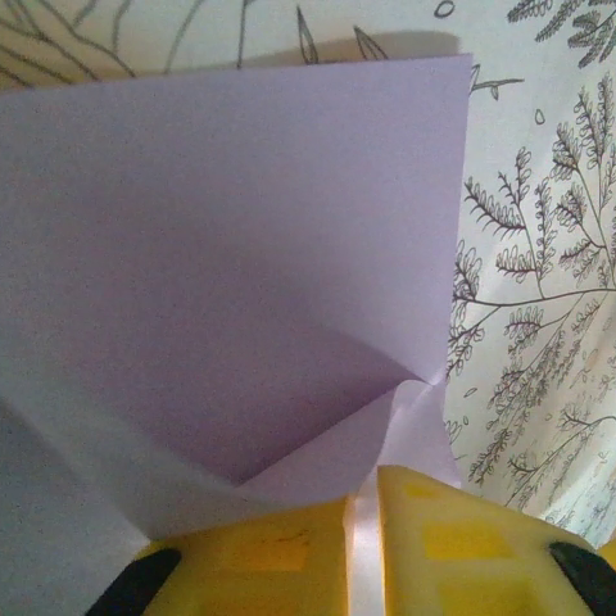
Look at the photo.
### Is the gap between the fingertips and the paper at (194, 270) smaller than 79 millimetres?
Yes

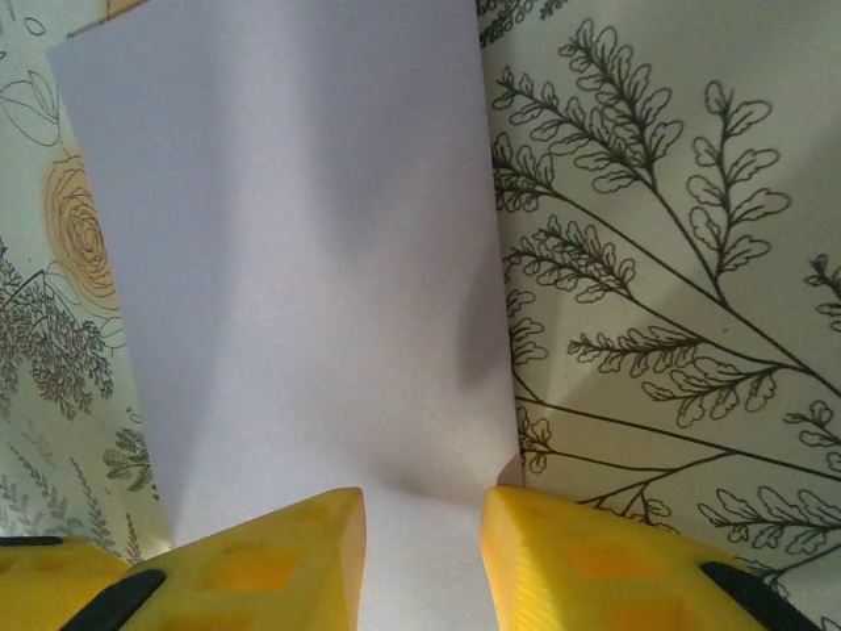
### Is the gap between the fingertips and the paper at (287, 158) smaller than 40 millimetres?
No

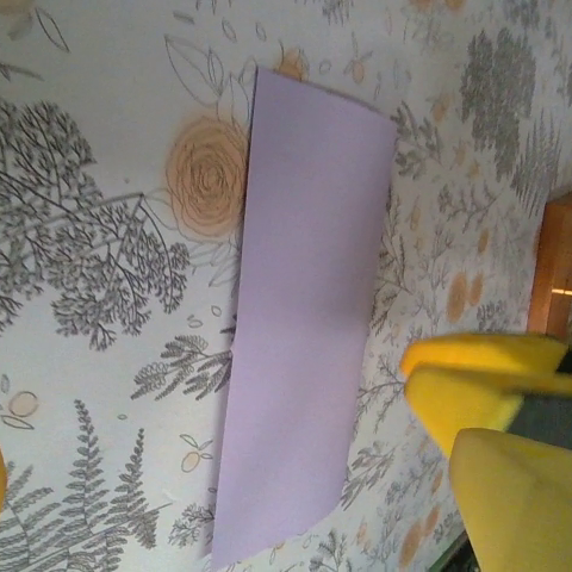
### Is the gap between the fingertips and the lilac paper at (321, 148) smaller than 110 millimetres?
No

